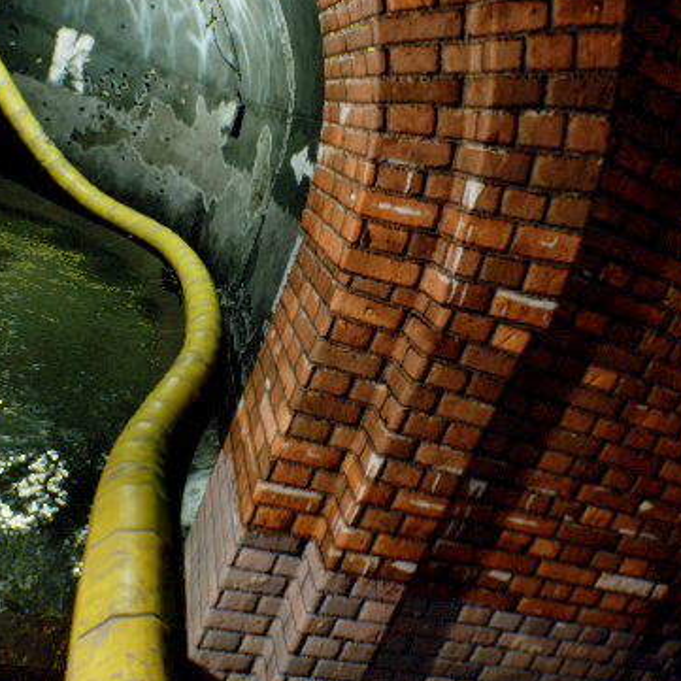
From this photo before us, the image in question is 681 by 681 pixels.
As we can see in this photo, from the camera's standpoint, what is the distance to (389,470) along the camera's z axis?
82.5 inches

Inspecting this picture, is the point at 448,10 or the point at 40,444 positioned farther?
the point at 40,444

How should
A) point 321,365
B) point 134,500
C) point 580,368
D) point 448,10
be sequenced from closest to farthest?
point 448,10 → point 321,365 → point 580,368 → point 134,500

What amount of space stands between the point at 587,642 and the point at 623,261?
1741 millimetres

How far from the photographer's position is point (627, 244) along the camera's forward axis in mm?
2103

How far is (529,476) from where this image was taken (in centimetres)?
239

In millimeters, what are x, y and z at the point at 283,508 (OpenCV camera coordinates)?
(-210, 594, 2243)

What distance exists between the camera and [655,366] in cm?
234

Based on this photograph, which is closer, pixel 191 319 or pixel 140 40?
pixel 191 319

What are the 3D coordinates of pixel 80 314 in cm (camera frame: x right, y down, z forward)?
(-329, -35, 746)

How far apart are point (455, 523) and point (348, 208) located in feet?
4.17

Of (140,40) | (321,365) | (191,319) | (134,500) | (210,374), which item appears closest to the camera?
(321,365)

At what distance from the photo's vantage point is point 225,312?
746 centimetres

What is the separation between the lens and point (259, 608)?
2.39 m

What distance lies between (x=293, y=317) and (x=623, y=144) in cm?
130

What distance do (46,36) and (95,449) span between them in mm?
8233

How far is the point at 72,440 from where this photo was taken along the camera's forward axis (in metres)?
4.88

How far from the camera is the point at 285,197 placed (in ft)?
20.3

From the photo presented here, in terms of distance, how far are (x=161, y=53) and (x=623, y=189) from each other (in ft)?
30.9

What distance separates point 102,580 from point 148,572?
18 cm

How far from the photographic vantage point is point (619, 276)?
215 centimetres

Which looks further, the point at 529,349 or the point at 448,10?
the point at 529,349

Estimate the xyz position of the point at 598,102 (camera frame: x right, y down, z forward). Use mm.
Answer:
(748, -696, 1728)
